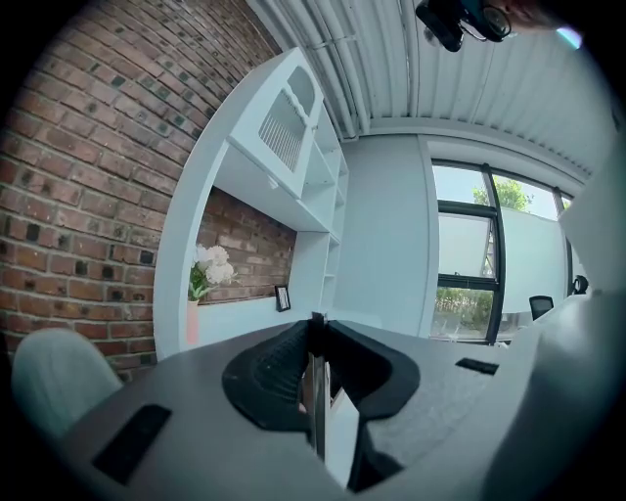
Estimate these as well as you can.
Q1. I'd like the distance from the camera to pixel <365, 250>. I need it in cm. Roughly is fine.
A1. It's roughly 128 cm from the lens.

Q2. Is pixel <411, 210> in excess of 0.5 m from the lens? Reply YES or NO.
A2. YES

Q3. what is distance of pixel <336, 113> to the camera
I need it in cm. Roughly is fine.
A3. Its depth is about 125 cm.

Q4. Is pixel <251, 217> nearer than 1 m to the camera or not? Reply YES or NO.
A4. YES

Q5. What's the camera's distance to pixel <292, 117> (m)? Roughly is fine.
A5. It's about 0.40 m away.

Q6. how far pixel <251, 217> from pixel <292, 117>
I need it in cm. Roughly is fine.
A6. Estimated: 48 cm.

